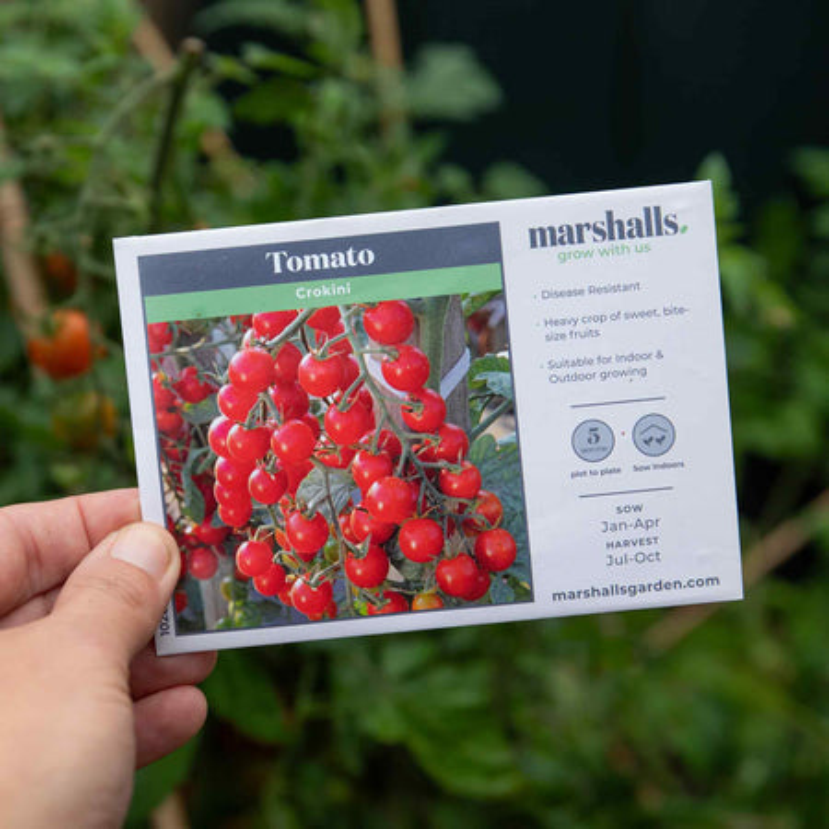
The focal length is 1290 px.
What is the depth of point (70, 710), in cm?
33.3
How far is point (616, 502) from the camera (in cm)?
38.3
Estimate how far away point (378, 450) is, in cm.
37.9
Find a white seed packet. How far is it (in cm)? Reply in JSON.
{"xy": [435, 415], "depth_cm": 37.8}
